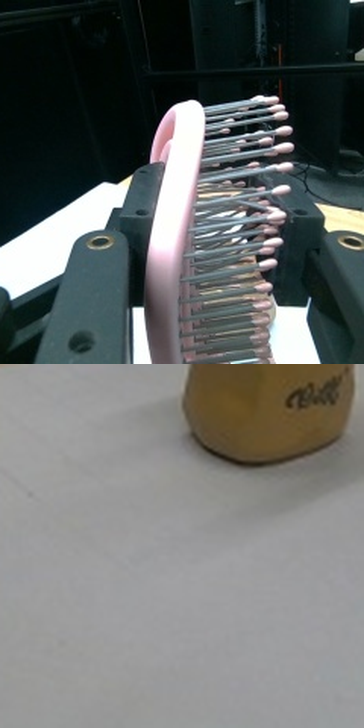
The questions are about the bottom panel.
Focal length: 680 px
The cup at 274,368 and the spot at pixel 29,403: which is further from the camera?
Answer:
the spot at pixel 29,403
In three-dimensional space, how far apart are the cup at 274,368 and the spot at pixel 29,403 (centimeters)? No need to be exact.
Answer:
about 15 cm
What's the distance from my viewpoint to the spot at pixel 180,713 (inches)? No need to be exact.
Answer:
about 8 in
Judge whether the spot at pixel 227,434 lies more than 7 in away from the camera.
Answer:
yes
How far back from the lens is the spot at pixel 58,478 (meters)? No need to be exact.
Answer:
about 0.31 m
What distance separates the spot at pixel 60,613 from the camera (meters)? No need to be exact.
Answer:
about 0.24 m
